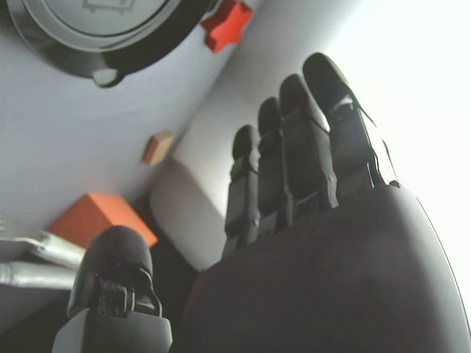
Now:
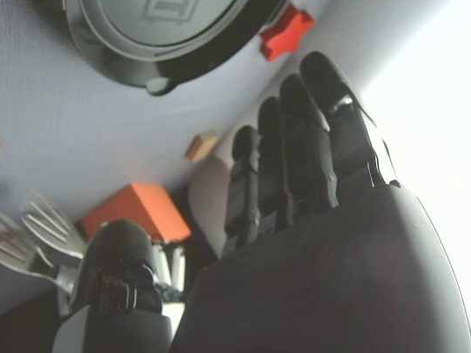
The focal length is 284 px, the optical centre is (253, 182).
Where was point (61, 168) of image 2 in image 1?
[10, 177]
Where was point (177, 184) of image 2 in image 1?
[136, 192]
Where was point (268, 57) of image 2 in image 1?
[213, 49]
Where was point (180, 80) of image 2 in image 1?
[128, 71]
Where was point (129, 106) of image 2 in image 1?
[78, 104]
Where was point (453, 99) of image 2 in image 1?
[385, 74]
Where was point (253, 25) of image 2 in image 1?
[195, 15]
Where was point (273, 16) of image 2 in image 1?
[213, 5]
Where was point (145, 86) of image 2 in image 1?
[92, 77]
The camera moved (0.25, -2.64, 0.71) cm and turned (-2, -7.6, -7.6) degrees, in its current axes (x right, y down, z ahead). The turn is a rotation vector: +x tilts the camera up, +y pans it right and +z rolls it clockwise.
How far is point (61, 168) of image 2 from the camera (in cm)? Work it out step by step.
In image 1: (10, 177)
Lens distortion: small
Corrected for the turn = (10, 177) rotated by (2, 7.6, 7.6) degrees = (71, 141)
Shift in y = 141 - 168 = -27 px
Pixels from centre = 141 - 182 = -41 px
Depth = (focal length × move down - pixels from centre × move ahead) / shift = (284 × (-2.64) - (-41) × 0.71) / (-27) = (-749.76 - (-29.11)) / (-27) = -720.65 / (-27) = 26.7 cm
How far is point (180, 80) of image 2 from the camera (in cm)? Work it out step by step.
In image 1: (128, 71)
Lens distortion: small
Corrected for the turn = (128, 71) rotated by (2, 7.6, 7.6) degrees = (185, 52)
Shift in y = 52 - 80 = -28 px
Pixels from centre = 52 - 182 = -130 px
Depth = (focal length × move down - pixels from centre × move ahead) / shift = (284 × (-2.64) - (-130) × 0.71) / (-28) = (-749.76 - (-92.3)) / (-28) = -657.46 / (-28) = 23.5 cm
